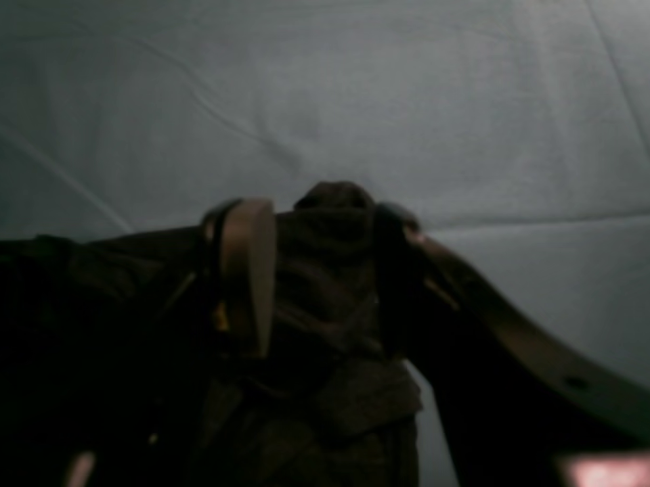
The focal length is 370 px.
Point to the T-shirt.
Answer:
(23,305)

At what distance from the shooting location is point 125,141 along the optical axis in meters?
0.334

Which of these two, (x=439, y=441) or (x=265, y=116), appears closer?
(x=439, y=441)

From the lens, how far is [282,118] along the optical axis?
332mm

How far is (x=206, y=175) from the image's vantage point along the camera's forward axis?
1.043ft

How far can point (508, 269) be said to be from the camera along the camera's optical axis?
10.81 inches

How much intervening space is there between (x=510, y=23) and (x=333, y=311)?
32.2 centimetres

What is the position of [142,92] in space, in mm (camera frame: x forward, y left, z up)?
(352, 174, 145)

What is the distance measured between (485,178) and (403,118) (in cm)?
8.6

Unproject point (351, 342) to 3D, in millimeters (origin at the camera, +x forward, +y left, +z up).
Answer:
(250, -17, -67)

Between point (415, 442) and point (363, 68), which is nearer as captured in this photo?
point (415, 442)

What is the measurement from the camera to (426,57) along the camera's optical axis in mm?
344

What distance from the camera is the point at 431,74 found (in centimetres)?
33.8

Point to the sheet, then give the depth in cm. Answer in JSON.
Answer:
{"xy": [496, 101], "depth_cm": 32.4}

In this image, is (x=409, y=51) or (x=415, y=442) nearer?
(x=415, y=442)

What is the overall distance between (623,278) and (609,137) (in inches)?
4.73

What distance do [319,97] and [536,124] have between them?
0.615ft

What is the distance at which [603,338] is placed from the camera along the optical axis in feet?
0.837

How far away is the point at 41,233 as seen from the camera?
0.308 meters
